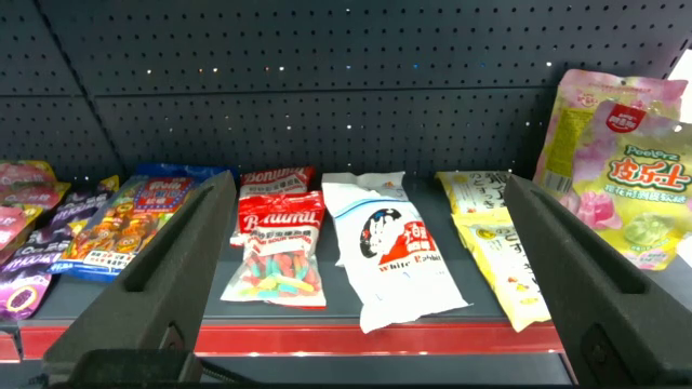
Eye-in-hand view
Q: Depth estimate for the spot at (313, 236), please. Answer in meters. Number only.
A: 0.507
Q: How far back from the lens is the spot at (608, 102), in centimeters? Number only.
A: 48.2
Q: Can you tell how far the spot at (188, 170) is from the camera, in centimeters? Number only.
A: 61.2
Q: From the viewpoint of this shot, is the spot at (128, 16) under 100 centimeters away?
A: yep
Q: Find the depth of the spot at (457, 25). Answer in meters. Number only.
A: 0.497
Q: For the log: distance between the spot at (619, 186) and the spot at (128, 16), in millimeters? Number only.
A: 695
